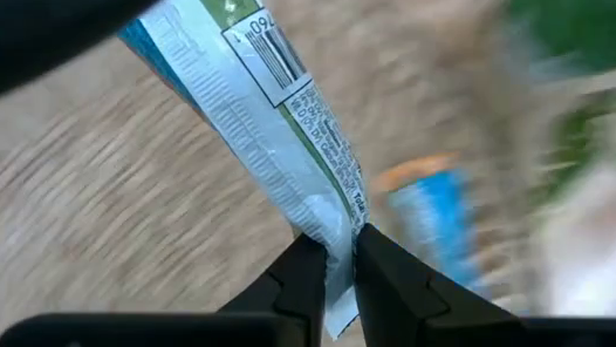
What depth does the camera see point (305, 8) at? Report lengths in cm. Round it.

About 19cm from the camera.

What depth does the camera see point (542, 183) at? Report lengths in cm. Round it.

About 25cm from the camera.

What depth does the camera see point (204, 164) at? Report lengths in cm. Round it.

About 17cm from the camera.

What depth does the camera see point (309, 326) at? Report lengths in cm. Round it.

About 6cm from the camera.

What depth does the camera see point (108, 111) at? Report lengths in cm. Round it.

About 16cm from the camera.

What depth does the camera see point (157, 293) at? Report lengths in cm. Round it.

About 16cm from the camera.

